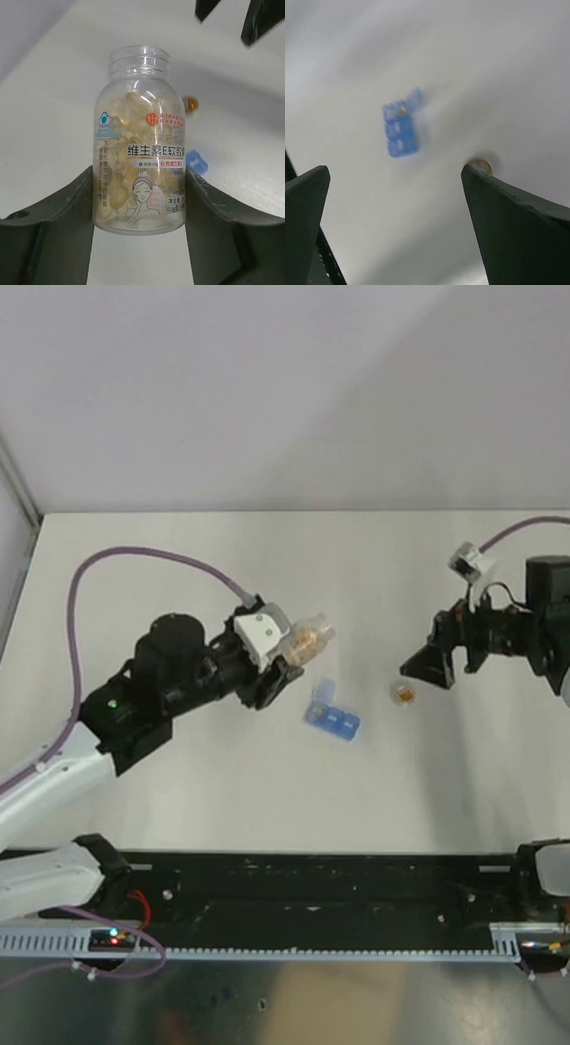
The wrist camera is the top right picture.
fingertip-to-small light-blue pill box at 400,128 lateral offset:
0.7 cm right.
